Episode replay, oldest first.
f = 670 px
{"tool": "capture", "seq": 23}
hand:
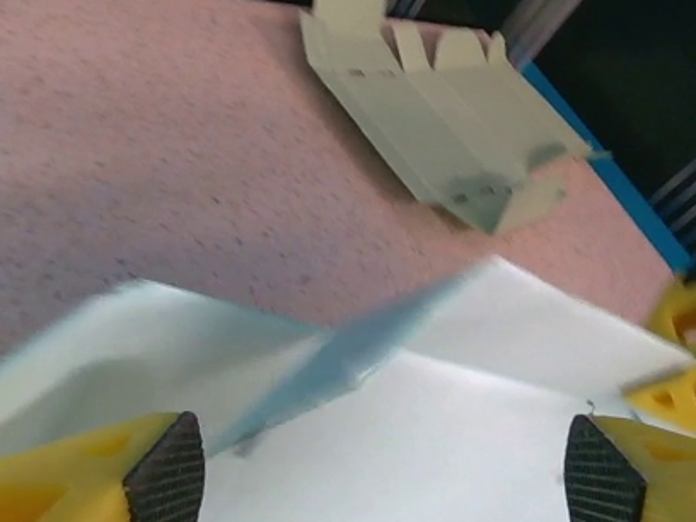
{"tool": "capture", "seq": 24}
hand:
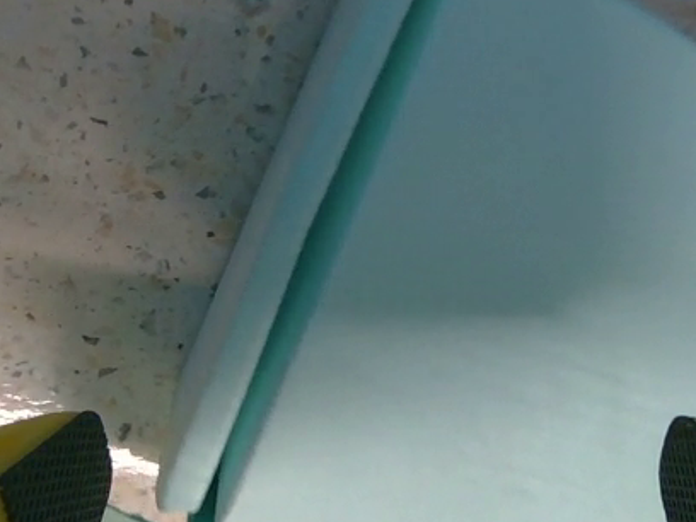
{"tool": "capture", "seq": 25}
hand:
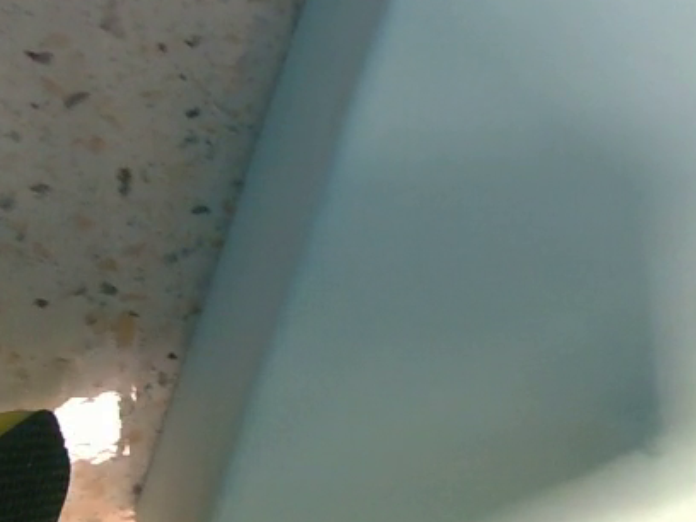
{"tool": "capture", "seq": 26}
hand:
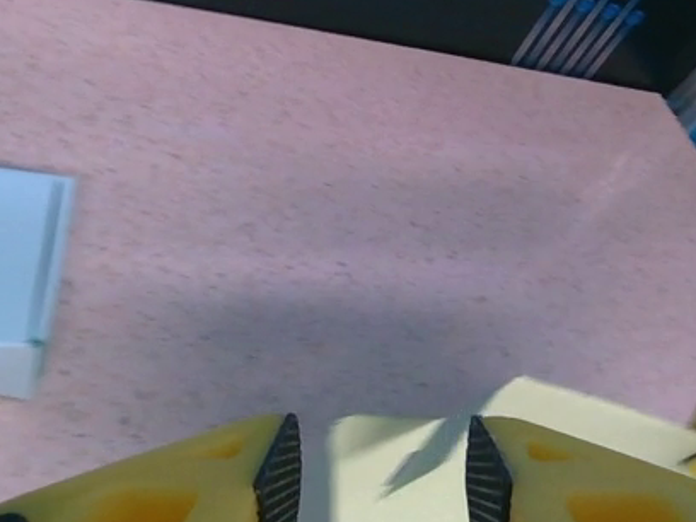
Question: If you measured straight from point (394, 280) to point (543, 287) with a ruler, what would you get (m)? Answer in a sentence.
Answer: The real-world distance between point (394, 280) and point (543, 287) is approximately 0.131 metres.

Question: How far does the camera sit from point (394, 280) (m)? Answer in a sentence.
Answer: In this image, the depth of point (394, 280) is roughly 0.462 metres.

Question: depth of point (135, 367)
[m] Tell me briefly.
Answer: From the lens, point (135, 367) is about 0.360 metres away.

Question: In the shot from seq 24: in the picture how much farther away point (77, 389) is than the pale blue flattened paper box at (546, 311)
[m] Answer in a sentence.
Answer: Subtracting the depth of the pale blue flattened paper box at (546, 311) from that of point (77, 389) gives 0.023 metres.

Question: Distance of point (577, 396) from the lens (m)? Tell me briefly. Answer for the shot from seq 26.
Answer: The range from the camera to point (577, 396) is 0.220 metres.

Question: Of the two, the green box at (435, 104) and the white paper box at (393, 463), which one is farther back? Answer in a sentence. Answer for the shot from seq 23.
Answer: Of the green box at (435, 104) and the white paper box at (393, 463), the camera is farther from the green box.

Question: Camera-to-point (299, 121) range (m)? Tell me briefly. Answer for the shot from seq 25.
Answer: The camera sees point (299, 121) at a depth of 0.095 metres.

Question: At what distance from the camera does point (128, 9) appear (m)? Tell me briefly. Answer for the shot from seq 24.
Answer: The camera sees point (128, 9) at a depth of 0.122 metres.

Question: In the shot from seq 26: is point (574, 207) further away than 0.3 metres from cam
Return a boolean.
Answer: True

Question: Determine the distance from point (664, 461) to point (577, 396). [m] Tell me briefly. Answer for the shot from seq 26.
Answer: From point (664, 461) to point (577, 396) it is 0.068 metres.

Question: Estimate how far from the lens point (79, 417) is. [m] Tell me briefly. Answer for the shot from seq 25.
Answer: The depth of point (79, 417) is 0.114 metres.

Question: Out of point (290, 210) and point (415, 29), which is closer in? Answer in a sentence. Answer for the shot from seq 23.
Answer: The nearer to the camera, of point (290, 210) and point (415, 29), is point (290, 210).

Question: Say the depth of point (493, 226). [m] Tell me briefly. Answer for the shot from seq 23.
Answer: Point (493, 226) has a depth from the camera of 0.491 metres.

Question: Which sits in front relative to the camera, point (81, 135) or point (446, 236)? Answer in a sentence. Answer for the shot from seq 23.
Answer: Looking at point (81, 135) and point (446, 236), what sits nearer the lens is point (81, 135).

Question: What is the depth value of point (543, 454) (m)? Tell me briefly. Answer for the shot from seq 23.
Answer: From the lens, point (543, 454) is about 0.221 metres away.

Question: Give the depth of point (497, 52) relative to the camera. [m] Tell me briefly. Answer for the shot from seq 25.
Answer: The range from the camera to point (497, 52) is 0.082 metres.

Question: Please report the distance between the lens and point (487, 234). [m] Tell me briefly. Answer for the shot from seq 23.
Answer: The image puts point (487, 234) at a depth of 0.525 metres.

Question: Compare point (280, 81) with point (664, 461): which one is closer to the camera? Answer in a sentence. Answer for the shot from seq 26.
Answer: Between point (280, 81) and point (664, 461), the lens is nearest to point (664, 461).

